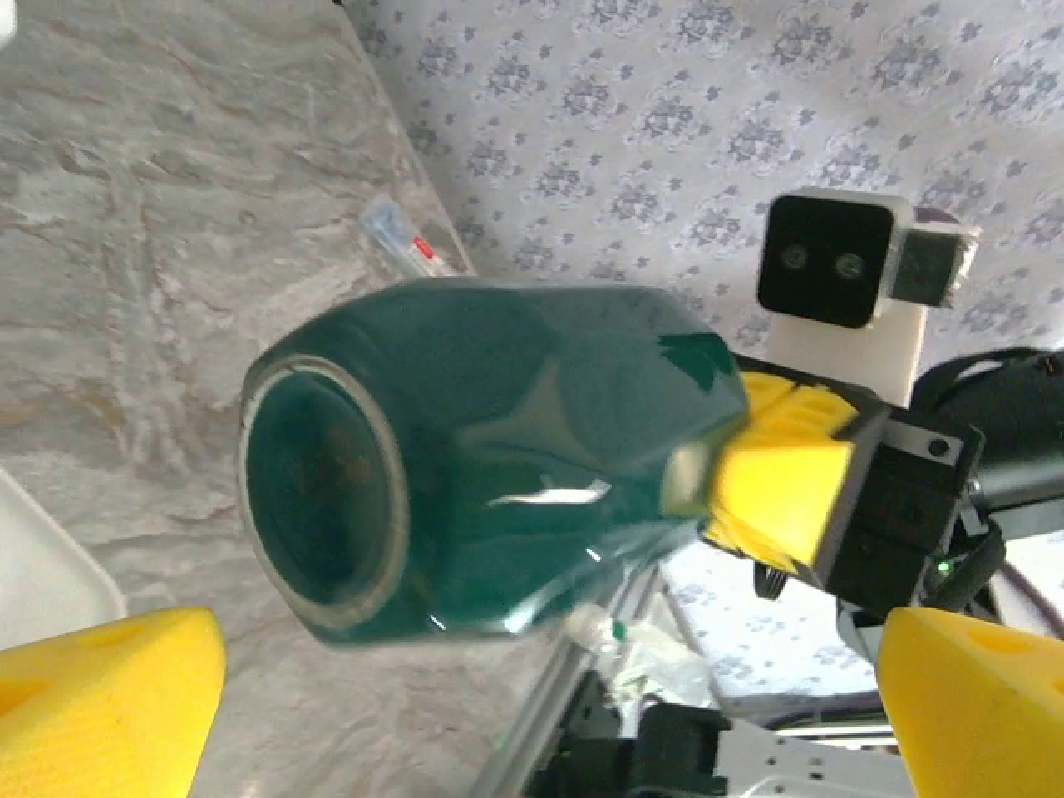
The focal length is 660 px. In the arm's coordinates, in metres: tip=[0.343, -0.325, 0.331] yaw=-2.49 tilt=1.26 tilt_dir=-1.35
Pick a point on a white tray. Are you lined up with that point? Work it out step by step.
White tray: at (57, 591)
Spot straight below the gripper: (445, 664)
Error right in the picture ≈ 0.019 m (measured in the arm's xy plane; from this camera angle, the point appears left of the landing spot)
Error up in the picture ≈ 0.071 m
Picture right, in the arm's axes = (cos(yaw), sin(yaw)) = (cos(-2.49), sin(-2.49)) = (-0.795, -0.606)
Picture up, in the arm's axes = (-sin(yaw), cos(yaw)) = (0.606, -0.795)
Move = error right · picture right + error up · picture up = 0.019 · (-0.795, -0.606) + 0.071 · (0.606, -0.795) = (0.028, -0.068) m
Target = tip + move = (0.343, -0.325) + (0.028, -0.068) = (0.371, -0.393) m
Length of the move = √(0.028² + (-0.068)²) = 0.074 m
Lined up (within 0.02 m)? 0.074 ≥ 0.02, so no
